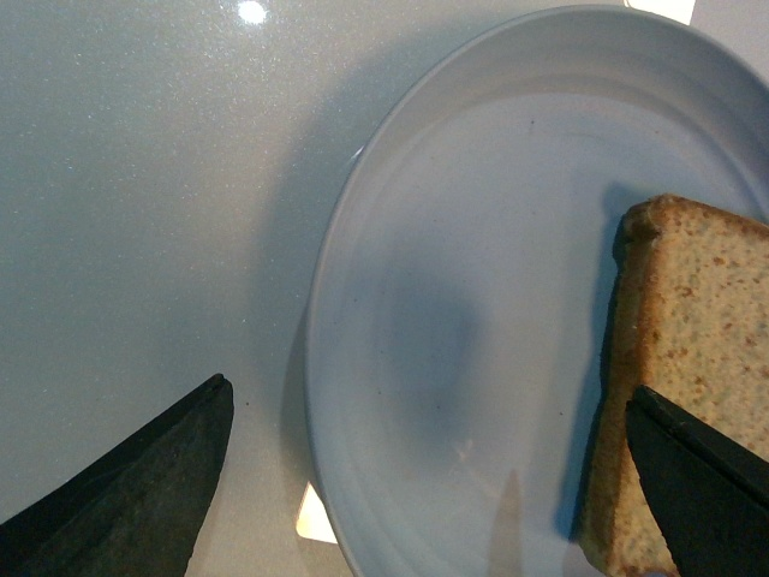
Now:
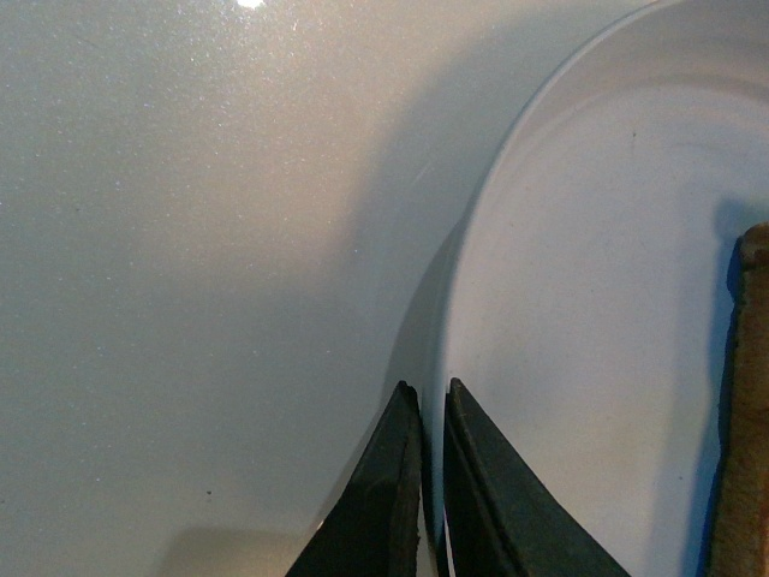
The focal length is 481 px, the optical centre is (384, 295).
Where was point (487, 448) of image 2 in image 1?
on the gripper
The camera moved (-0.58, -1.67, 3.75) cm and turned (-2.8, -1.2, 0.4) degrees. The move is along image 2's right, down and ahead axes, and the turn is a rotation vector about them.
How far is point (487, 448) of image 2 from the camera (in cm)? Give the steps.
Match in image 1: it moves with the camera, so can't triangulate
Depth ≈ 7.8 cm
